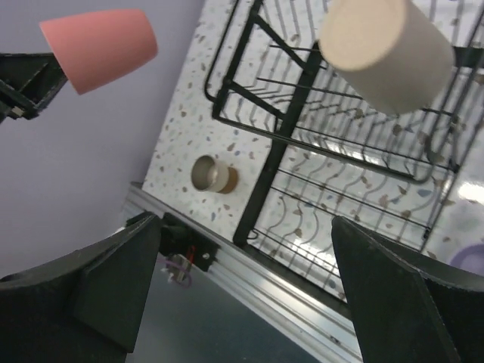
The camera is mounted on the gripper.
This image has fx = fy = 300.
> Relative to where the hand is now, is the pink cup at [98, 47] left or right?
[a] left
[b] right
[a] left
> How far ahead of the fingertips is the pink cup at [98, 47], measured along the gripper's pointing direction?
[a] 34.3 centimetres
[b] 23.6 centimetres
[b] 23.6 centimetres
